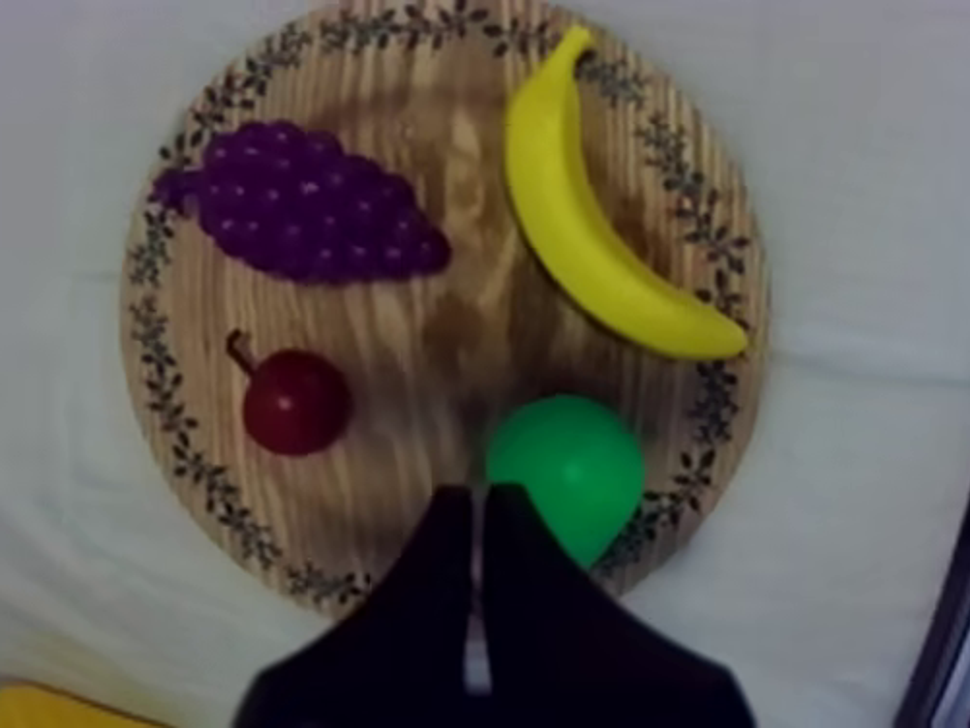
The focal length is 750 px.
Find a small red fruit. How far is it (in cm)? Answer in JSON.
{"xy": [297, 403], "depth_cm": 33.9}
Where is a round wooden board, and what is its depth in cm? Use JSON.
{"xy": [459, 341], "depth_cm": 36.9}
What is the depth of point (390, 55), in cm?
34.7
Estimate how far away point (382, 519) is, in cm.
38.7
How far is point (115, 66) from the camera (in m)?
0.370
